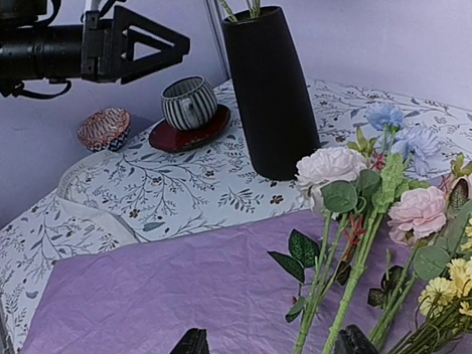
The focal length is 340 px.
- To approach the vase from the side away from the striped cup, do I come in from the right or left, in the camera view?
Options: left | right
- right
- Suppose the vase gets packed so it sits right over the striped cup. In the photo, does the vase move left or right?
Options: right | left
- left
